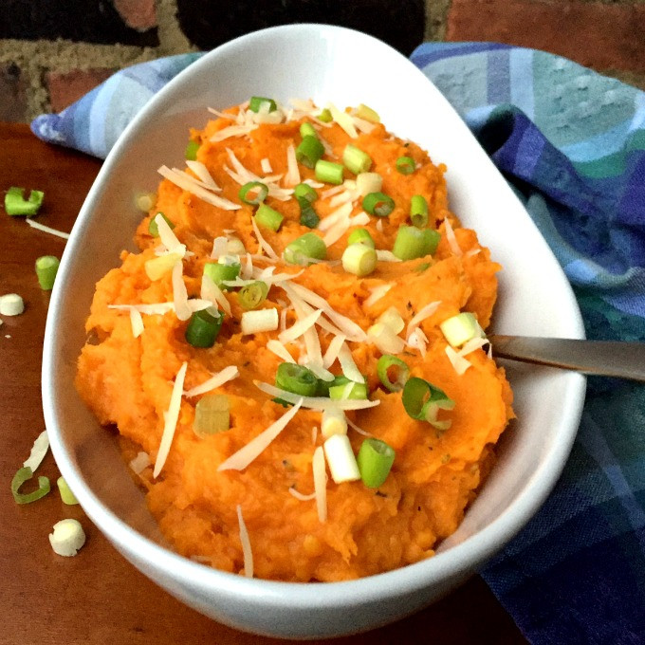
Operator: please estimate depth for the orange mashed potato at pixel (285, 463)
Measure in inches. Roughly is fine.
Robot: 13 in
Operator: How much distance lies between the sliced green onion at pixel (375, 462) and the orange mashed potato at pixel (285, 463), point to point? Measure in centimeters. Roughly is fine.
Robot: 3 cm
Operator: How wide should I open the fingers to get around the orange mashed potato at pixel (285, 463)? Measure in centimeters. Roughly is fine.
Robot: 15 cm
